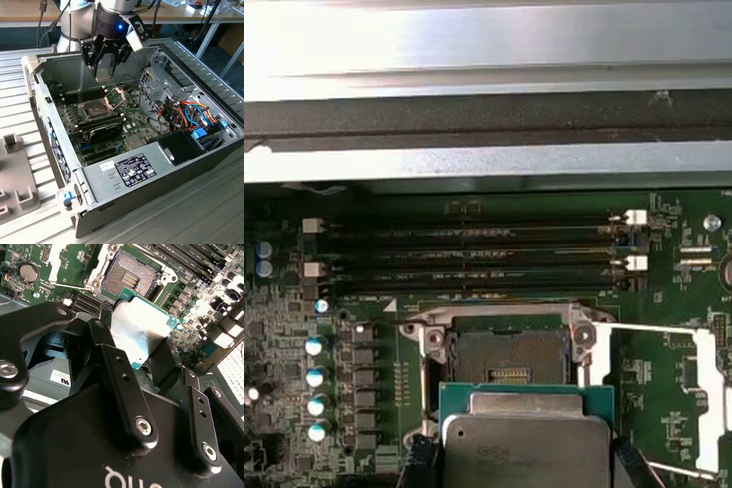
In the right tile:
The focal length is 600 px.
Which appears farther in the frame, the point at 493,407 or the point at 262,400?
the point at 262,400

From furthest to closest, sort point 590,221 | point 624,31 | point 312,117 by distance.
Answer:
point 624,31
point 590,221
point 312,117

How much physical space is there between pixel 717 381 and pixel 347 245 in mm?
178

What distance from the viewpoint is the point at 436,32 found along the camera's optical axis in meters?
0.317

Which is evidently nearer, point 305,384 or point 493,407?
point 493,407

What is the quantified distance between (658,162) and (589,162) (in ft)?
0.053

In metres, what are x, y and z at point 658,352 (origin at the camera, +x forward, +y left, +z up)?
(0.290, -0.083, -0.053)

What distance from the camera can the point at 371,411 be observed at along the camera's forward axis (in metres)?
0.289

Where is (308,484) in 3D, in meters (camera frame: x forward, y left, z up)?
(0.295, 0.090, -0.120)

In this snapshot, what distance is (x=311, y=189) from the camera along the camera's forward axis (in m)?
0.268

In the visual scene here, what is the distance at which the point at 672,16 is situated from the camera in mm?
313

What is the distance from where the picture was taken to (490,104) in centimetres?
13.9

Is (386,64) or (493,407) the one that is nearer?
(493,407)

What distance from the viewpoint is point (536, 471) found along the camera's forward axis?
0.152 m

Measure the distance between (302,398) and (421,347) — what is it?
0.215 ft

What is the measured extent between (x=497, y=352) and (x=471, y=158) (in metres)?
0.166

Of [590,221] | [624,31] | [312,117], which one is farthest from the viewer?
[624,31]

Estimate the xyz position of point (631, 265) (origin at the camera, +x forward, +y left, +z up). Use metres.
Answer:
(0.273, -0.066, -0.010)

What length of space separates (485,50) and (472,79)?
0.053ft

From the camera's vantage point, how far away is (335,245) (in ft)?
0.952

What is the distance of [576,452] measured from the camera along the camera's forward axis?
0.498 feet

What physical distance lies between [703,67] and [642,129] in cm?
20.1

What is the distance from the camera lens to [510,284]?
0.290 metres
